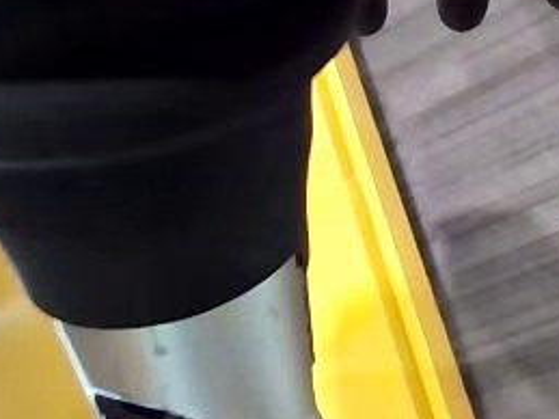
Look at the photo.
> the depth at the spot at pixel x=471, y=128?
It's about 63.8 centimetres away.
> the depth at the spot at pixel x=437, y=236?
It's about 64.4 centimetres away.
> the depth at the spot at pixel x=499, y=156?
It's about 62.0 centimetres away.
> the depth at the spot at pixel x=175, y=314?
It's about 6.5 centimetres away.
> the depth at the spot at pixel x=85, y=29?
It's about 5.1 centimetres away.
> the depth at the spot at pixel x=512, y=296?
It's about 59.8 centimetres away.
